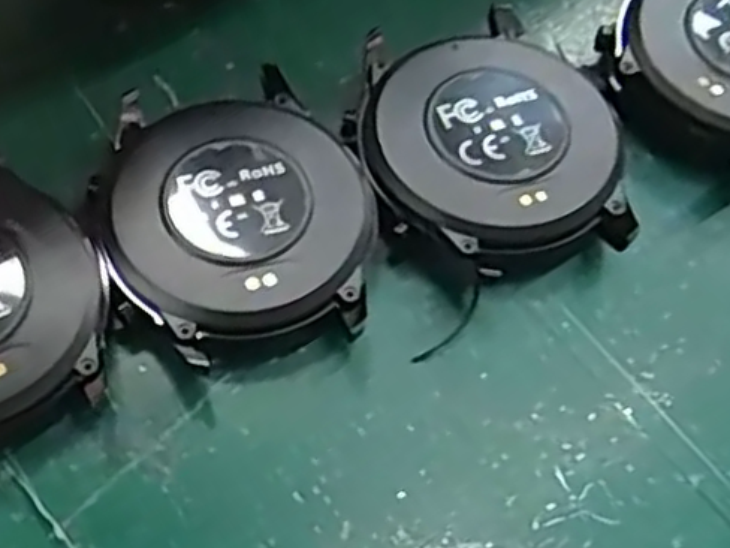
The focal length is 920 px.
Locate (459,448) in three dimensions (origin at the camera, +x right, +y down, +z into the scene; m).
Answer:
(0.015, 0.027, 0.143)

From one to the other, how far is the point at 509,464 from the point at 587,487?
0.039ft

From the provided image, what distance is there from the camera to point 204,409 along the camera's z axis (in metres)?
0.142

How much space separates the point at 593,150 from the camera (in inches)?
6.31

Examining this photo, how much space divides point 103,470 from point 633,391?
8.5cm

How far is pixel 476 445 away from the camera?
0.144m

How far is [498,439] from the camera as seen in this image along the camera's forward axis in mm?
145

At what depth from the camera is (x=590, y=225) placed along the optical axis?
15.9cm

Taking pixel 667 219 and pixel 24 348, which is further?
pixel 667 219

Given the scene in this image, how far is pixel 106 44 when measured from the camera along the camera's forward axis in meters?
0.177

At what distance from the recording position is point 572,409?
0.150m

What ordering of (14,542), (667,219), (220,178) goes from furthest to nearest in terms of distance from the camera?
(667,219) > (220,178) > (14,542)

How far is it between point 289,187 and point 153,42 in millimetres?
51

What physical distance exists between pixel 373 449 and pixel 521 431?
2.4cm

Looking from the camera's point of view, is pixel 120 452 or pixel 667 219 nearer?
pixel 120 452

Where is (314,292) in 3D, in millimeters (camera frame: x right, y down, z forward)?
(-8, 3, 144)

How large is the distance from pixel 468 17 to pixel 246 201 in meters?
0.064

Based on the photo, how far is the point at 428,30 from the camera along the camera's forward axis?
0.596ft

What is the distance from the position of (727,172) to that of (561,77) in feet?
0.109

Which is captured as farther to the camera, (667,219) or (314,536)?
(667,219)

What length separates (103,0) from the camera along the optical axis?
181mm

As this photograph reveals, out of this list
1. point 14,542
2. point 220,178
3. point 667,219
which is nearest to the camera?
point 14,542

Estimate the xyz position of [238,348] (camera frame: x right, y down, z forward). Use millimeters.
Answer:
(-20, 12, 146)
